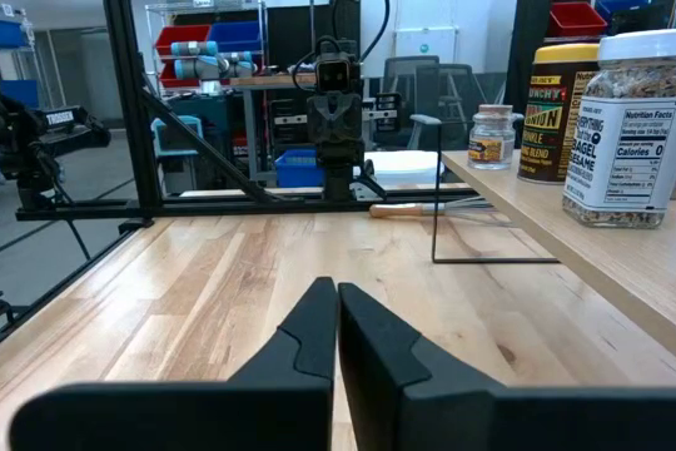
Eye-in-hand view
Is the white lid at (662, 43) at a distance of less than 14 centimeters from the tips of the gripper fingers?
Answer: no
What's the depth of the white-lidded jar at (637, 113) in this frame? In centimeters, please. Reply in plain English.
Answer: Roughly 21.8 centimeters from the viewpoint.
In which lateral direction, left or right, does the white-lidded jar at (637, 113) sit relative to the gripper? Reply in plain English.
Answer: Right.
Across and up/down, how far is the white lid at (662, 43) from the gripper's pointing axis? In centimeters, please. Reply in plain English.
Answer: It's 17.4 centimeters right and 7.2 centimeters up in the gripper's frame.
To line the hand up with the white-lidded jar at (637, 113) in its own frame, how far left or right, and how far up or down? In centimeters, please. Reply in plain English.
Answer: You'd move 17.3 centimeters right and 3.8 centimeters up.
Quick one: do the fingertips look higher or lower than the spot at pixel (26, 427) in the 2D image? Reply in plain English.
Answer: The fingertips are higher in the 2D image.
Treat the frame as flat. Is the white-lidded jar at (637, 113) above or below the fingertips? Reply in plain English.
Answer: In the frame, the white-lidded jar at (637, 113) is above the fingertips.
